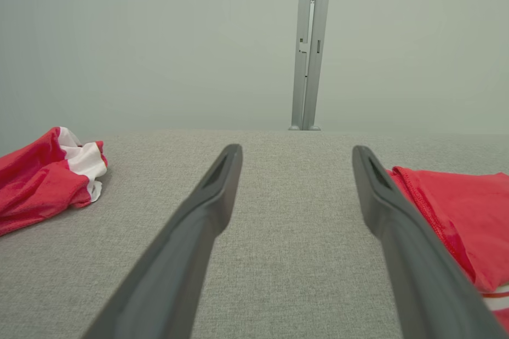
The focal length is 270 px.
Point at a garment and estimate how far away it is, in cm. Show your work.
Location: (5, 192)
Opposite edges: (5, 155), (29, 225)
Apparent size = sqrt((29 - 5)^2 + (225 - 155)^2) = 74 px
Real size: about 7.8 cm
Distance = focal length * real size / apparent size = 270 * 7.8 / 74 = 28.5 cm
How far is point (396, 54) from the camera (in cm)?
78.7
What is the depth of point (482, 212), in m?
0.26
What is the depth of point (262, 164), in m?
0.39
